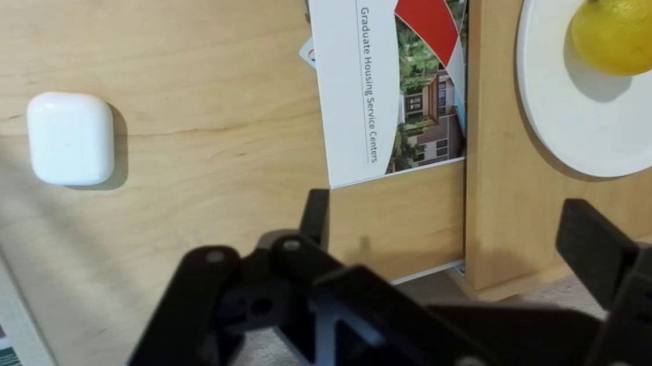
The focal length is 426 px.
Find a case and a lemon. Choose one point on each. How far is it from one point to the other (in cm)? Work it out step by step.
Case: pixel (70, 139), depth ≈ 26.7 cm
Lemon: pixel (628, 24), depth ≈ 29.1 cm
Difference across the image ≈ 37.3 cm
Depth difference = 29.1 - 26.7 = 2.4 cm
Distance = √(difference across the image² + depth difference²) = √(37.3² + 2.4²) = 37.4 cm
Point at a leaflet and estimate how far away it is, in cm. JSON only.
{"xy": [354, 76], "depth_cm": 33.1}
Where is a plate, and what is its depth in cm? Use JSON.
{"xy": [604, 134], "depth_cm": 38.6}
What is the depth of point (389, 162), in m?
0.372
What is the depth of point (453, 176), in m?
0.404
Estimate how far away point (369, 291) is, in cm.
9.0
